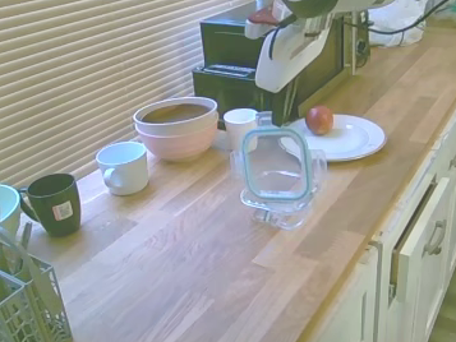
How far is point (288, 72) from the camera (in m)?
0.704
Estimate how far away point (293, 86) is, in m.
0.779
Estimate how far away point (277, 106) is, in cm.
80.0
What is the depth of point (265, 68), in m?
0.677
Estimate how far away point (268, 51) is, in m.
0.660
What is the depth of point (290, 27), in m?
0.688
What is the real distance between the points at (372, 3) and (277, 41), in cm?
13.1
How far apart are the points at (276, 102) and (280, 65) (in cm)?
13.3
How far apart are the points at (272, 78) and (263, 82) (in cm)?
1.5
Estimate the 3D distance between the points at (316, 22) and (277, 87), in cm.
10.3
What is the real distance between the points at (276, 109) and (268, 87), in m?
0.120
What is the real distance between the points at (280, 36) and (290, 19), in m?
0.034
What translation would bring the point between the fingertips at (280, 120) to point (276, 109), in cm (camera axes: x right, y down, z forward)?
-0.7, -1.7, -2.1
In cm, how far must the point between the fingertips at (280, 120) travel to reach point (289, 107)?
3.1
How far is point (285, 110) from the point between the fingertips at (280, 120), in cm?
3.2
